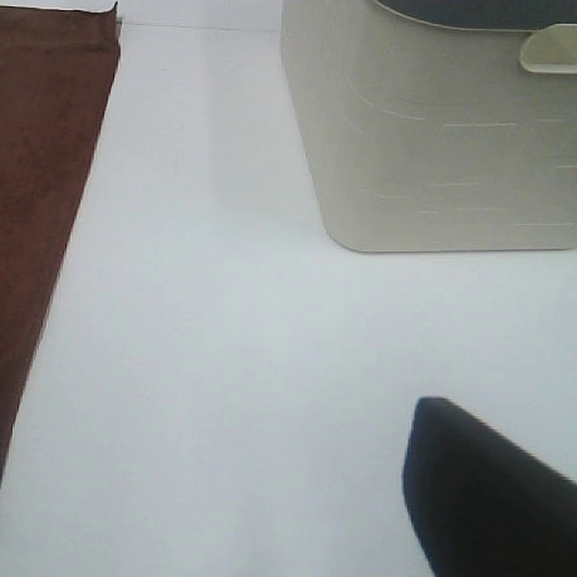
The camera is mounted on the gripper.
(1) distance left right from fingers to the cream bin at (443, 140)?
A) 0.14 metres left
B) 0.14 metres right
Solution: B
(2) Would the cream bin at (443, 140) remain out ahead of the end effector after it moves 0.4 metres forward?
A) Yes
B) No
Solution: B
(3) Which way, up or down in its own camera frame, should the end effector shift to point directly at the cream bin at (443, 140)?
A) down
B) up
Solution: B
